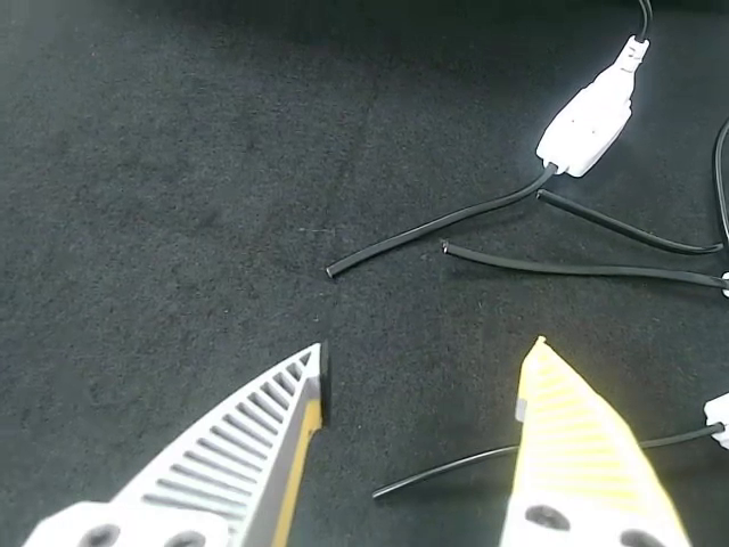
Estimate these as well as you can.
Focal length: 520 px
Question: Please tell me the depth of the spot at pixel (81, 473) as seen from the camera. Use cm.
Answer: The spot at pixel (81, 473) is at a depth of 18 centimeters.

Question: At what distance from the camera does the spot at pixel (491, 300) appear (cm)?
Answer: From the viewpoint of this photo, the spot at pixel (491, 300) is 23 centimeters away.

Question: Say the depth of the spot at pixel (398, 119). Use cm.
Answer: Measured from the camera, the spot at pixel (398, 119) is 28 centimeters away.

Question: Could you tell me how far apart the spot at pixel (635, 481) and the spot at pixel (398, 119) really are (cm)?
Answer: Taking depth into account, the spot at pixel (635, 481) and the spot at pixel (398, 119) are 23 centimeters apart.

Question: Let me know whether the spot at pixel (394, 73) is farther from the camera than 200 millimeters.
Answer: Yes

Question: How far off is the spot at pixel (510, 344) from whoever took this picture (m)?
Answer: The spot at pixel (510, 344) lies at roughly 0.22 meters from the camera.

